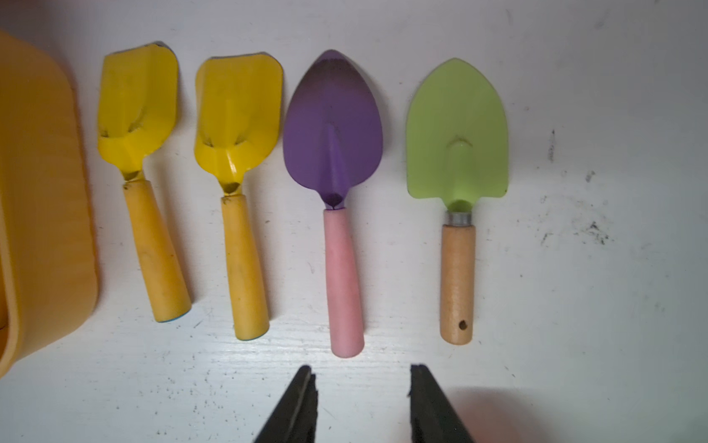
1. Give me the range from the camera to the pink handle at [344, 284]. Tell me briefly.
Roughly 0.201 m from the viewpoint.
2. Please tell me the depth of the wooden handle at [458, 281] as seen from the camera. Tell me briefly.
Around 0.195 m.
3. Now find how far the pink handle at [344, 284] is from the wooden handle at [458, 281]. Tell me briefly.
Around 0.079 m, point to point.
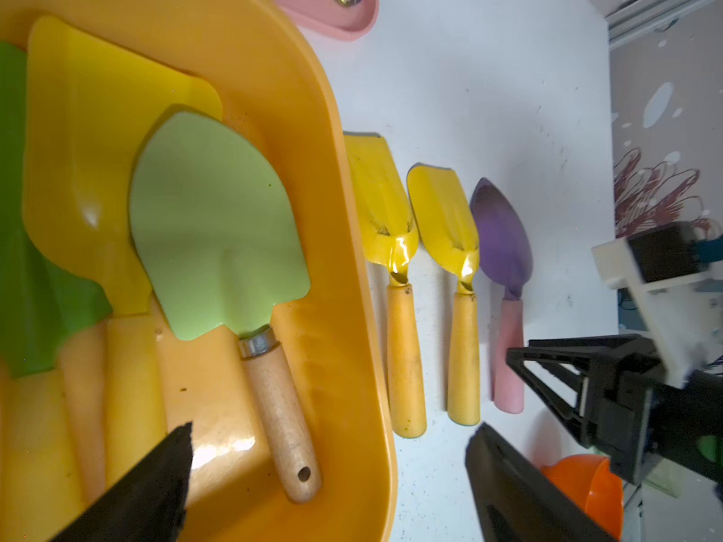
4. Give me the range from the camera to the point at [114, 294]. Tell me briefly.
Roughly 0.118 m from the viewpoint.
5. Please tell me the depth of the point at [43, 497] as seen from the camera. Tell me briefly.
Around 0.096 m.
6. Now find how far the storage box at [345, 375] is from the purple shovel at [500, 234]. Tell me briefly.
Around 0.207 m, point to point.
